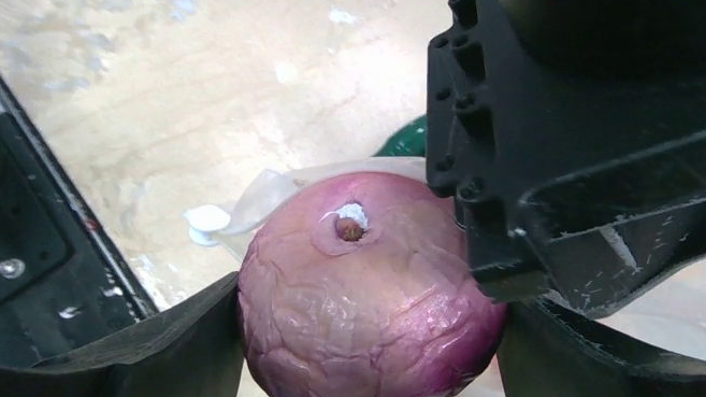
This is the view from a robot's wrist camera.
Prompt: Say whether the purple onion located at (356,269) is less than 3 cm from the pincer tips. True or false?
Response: false

